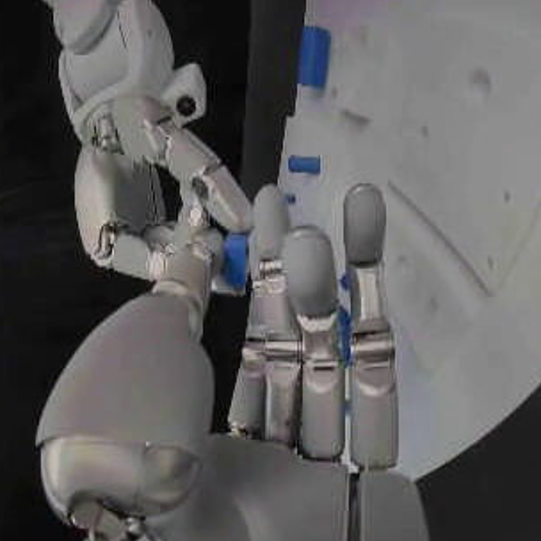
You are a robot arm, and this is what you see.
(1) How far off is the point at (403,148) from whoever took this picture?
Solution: 164 mm
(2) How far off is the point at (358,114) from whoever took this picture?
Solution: 203 mm
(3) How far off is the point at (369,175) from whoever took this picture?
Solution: 208 mm
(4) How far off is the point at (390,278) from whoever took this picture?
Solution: 183 mm
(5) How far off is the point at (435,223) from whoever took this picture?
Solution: 141 mm
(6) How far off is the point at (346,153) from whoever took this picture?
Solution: 237 mm
